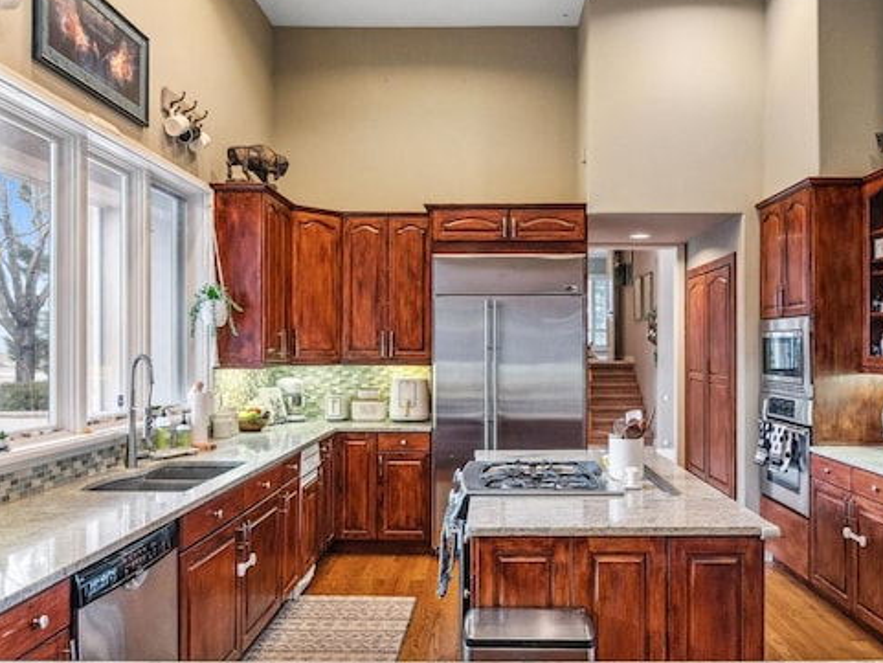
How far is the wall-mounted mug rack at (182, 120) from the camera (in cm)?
381.4
